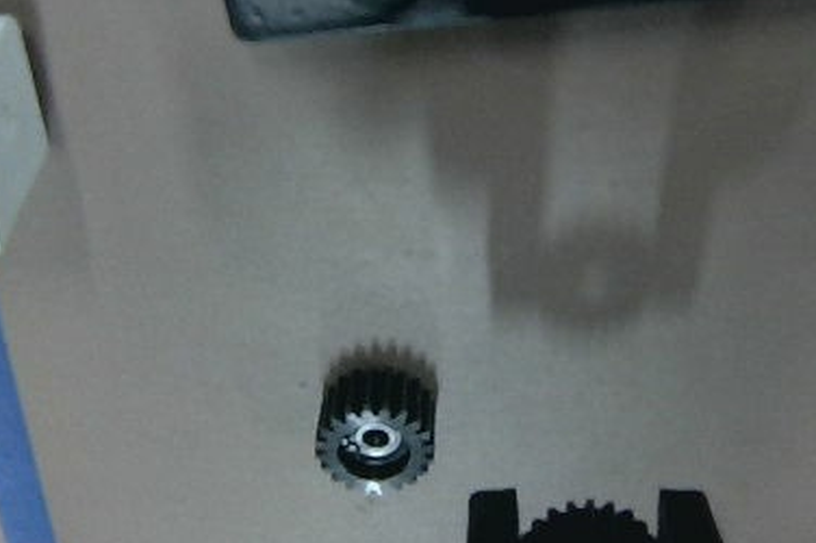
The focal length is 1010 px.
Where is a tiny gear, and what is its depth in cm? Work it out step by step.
Position in the image: (376, 435)
Edge pixels: (375, 348), (375, 494)
Apparent size = 494 − 348 = 146 px
True size ≈ 2.7 cm
Distance = focal length × true size ÷ apparent size = 1010 × 2.7 ÷ 146 = 18.7 cm
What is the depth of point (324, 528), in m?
0.206
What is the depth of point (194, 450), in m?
0.194
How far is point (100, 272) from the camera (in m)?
0.172
